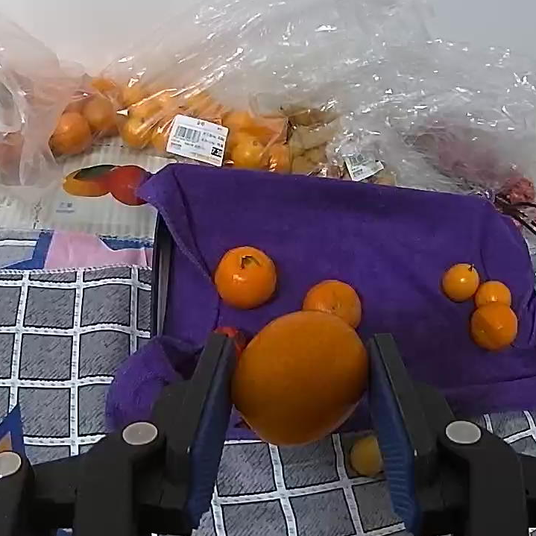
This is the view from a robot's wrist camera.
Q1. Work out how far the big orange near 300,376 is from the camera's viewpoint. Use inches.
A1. ~3.9 inches

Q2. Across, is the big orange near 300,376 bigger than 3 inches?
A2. nope

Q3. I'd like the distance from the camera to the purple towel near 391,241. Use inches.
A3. ~16.2 inches

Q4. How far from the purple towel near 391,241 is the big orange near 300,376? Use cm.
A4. ~32.3 centimeters

